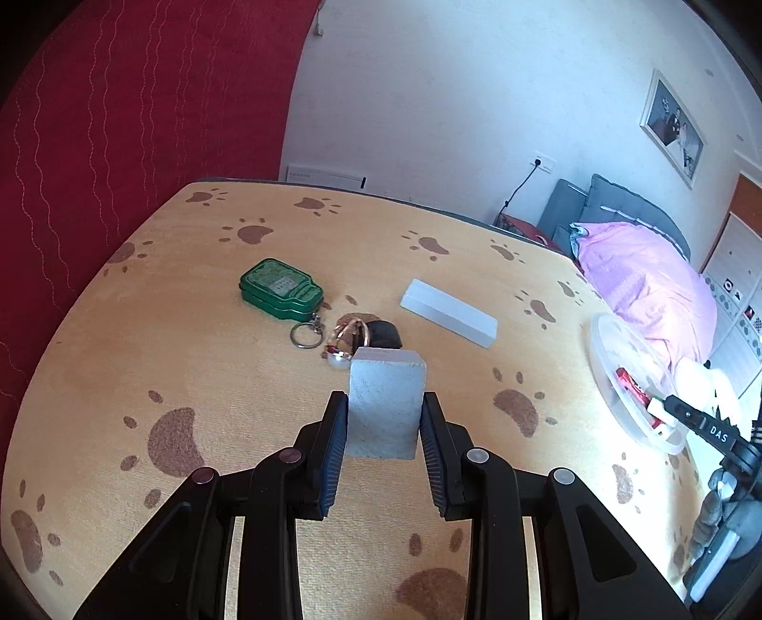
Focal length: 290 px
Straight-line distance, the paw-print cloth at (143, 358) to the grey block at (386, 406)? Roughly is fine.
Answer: 17 centimeters
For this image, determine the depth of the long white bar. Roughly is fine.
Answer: 25 centimeters
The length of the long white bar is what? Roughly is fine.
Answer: 9 centimeters
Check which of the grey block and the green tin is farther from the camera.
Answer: The green tin
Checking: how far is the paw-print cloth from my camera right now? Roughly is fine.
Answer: 15 centimeters
